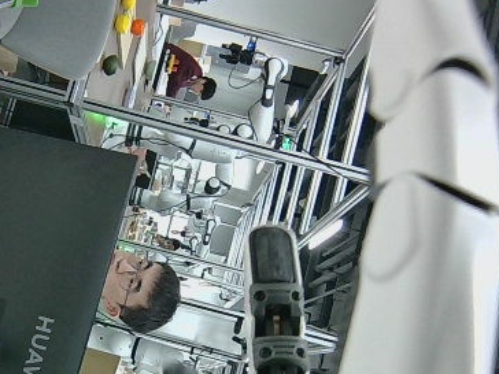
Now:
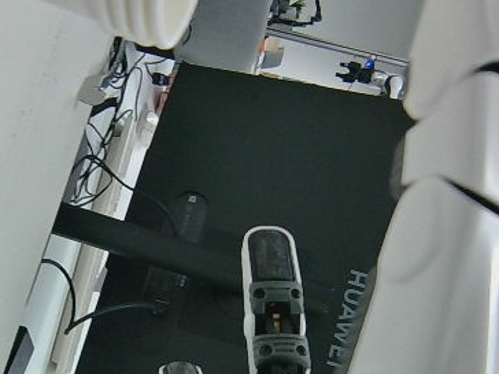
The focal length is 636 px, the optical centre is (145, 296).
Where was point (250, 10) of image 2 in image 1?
[90, 6]
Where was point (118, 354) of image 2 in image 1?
out of view
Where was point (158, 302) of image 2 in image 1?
out of view
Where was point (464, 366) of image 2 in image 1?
moved
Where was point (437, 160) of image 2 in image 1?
moved
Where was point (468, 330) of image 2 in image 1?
moved
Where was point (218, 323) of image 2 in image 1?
out of view
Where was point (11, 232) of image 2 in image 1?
out of view
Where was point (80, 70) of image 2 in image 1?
out of view
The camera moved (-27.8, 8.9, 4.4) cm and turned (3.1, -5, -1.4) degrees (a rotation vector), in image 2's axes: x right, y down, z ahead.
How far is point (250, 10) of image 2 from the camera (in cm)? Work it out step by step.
In image 1: (90, 6)
Lens distortion: small
Without the rotation = (90, 6) rotated by (-3.1, 5, 1.4) degrees = (153, 47)
Disparity in x = 153 - 250 = -97 px
Pixels from centre = 153 - 145 = 8 px
Depth = (focal length * move right - pixels from centre * move ahead) / disparity = (636 * (-27.8) - 8 * 4.4) / (-97) = (-17680.8 - 35.2) / (-97) = -17716 / (-97) = 182.6 cm
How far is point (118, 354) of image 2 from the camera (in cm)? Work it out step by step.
In image 1: out of view, so can't triangulate
Estimated depth: about 70.9 cm
